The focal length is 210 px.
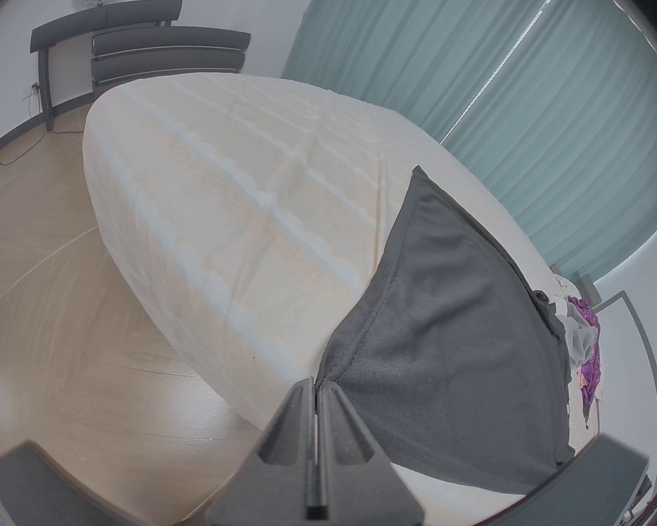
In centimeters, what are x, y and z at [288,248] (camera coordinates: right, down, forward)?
(-2.8, -1.1, 14.2)

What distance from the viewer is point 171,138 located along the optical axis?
0.511 ft

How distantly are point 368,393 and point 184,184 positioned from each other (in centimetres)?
19.7

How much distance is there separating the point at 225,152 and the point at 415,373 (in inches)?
9.65

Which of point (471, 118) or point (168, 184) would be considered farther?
point (471, 118)

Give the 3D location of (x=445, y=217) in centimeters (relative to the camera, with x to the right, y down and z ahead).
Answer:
(18.2, -7.2, 29.8)

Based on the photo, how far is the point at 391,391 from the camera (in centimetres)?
11.4

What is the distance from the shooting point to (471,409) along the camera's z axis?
0.130m

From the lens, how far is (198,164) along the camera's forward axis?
0.495ft

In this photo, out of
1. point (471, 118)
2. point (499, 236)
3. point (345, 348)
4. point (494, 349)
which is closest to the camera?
point (345, 348)

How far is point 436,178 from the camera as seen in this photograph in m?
0.444

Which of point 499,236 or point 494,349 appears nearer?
point 494,349

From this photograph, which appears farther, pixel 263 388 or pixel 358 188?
pixel 358 188

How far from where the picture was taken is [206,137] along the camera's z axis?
174mm

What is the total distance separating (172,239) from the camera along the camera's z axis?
119 millimetres

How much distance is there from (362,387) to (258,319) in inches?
2.87

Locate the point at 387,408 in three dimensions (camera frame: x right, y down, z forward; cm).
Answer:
(3.8, 9.0, 10.9)

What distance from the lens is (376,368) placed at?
115 mm

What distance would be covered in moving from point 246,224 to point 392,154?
360 millimetres

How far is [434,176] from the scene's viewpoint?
44.2cm

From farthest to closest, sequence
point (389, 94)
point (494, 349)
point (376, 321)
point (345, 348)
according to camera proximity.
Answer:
1. point (389, 94)
2. point (494, 349)
3. point (376, 321)
4. point (345, 348)

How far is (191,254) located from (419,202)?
0.288 m

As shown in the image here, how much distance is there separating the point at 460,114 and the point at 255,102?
1.550 metres
